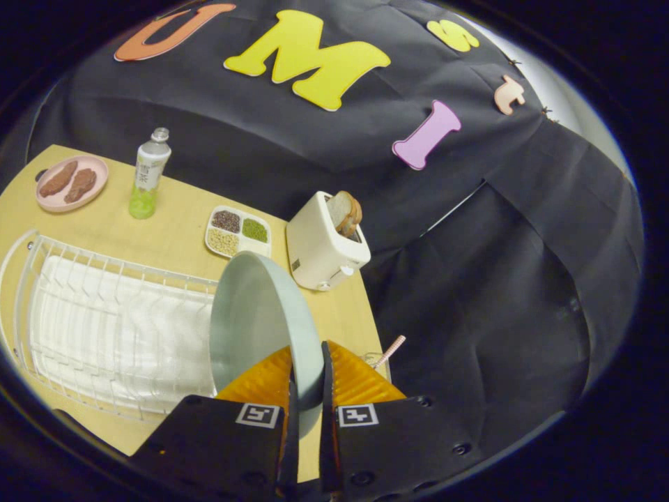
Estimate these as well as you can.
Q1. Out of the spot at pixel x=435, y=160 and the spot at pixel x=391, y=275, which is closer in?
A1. The spot at pixel x=435, y=160 sits closer.

